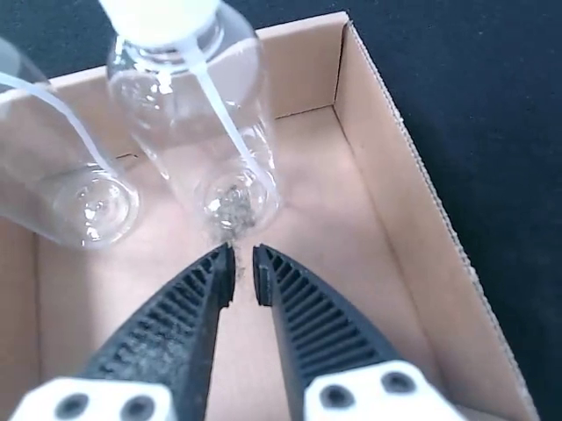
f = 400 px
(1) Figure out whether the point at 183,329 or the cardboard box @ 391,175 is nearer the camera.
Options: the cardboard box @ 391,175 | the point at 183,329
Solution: the point at 183,329
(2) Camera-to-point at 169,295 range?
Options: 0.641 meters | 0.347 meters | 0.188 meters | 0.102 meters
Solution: 0.102 meters
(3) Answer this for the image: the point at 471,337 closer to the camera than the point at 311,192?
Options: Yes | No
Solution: Yes
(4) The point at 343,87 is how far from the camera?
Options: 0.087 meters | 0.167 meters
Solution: 0.167 meters
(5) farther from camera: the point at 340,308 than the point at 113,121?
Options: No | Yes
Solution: No
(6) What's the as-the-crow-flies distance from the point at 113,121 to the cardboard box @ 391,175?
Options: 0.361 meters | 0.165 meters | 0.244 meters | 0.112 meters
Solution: 0.112 meters
